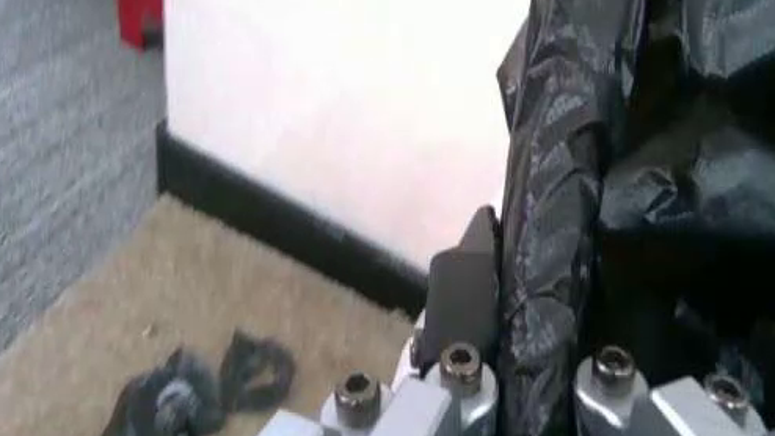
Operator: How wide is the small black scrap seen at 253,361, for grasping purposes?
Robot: 58 millimetres.
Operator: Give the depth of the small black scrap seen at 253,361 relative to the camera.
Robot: 452 millimetres.
